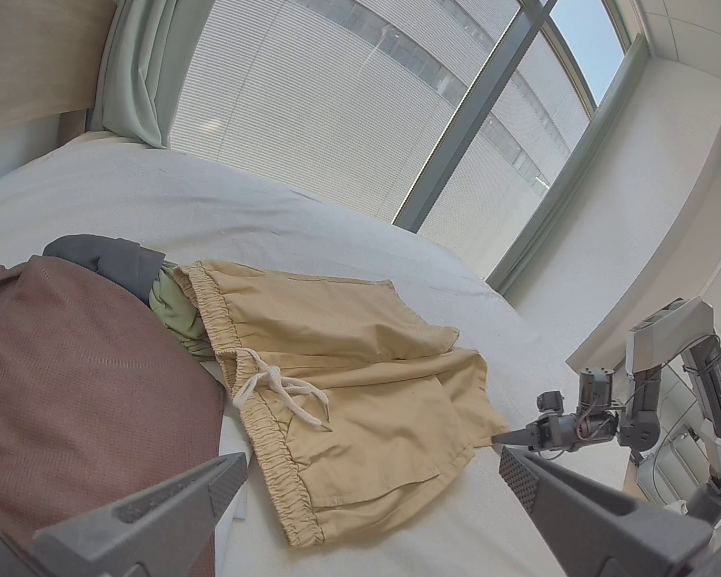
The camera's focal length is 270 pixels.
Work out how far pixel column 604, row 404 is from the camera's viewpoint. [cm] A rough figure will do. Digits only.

30

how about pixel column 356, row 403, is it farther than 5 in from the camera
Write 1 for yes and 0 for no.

1

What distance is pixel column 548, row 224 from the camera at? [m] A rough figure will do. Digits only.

1.82

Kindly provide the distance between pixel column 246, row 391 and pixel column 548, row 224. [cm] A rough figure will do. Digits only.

230

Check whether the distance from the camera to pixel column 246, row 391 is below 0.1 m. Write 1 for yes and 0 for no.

0

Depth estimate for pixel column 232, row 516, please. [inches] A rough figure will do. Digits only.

6

